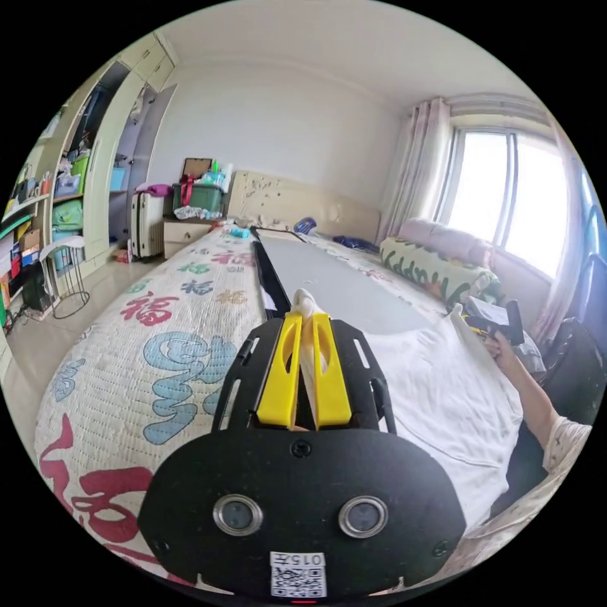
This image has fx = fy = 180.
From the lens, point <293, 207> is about 305 centimeters away.
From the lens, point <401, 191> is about 275 centimeters away.
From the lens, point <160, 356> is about 31 centimeters away.
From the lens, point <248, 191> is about 269 centimeters away.
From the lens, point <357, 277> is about 120 centimeters away.
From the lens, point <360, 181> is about 313 centimeters away.
